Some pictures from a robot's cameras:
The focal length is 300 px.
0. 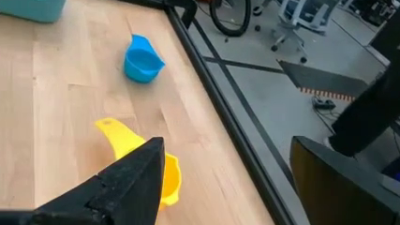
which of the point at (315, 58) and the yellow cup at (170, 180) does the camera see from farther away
the point at (315, 58)
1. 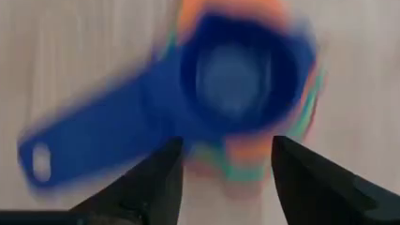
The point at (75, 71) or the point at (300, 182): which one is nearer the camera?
the point at (300, 182)
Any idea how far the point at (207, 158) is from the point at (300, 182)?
about 10.1 centimetres
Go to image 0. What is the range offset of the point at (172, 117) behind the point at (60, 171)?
about 14.4 centimetres
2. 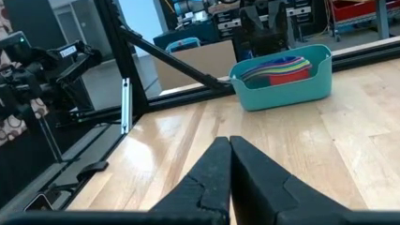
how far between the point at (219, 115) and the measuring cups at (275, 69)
about 14.7 centimetres
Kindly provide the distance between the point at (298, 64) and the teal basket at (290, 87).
about 6.1 centimetres
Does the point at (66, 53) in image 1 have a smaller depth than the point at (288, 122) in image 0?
yes
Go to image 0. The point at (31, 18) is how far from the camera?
about 49.1 centimetres
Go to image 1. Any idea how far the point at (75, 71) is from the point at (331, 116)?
about 16.1 centimetres
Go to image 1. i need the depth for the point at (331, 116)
about 19.6 centimetres
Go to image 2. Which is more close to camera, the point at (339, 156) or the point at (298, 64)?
the point at (339, 156)
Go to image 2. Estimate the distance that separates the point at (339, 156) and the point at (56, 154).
about 262.2 centimetres
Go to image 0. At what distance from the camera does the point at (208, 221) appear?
about 38.2 centimetres
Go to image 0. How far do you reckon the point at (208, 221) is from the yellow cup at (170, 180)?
about 7.9 centimetres
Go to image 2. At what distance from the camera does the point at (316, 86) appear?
about 55.5 centimetres
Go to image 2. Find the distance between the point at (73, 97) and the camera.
about 81.8 centimetres
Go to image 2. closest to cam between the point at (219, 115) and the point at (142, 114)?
the point at (219, 115)
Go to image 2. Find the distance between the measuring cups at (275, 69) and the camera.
about 60.6 centimetres
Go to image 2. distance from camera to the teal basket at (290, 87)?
about 56.3 centimetres
